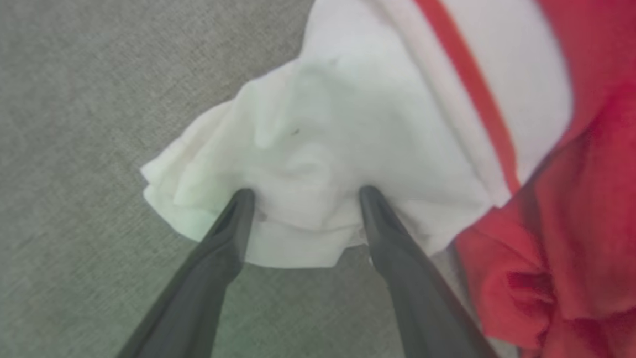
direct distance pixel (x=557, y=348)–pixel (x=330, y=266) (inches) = 3.4
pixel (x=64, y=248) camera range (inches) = 3.7
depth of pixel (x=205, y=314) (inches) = 2.6
